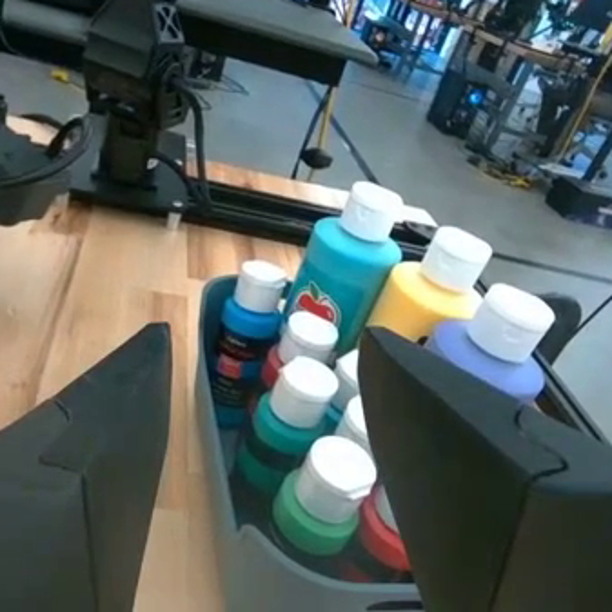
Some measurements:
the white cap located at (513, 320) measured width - 3 centimeters.
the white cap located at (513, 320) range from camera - 24 centimeters.
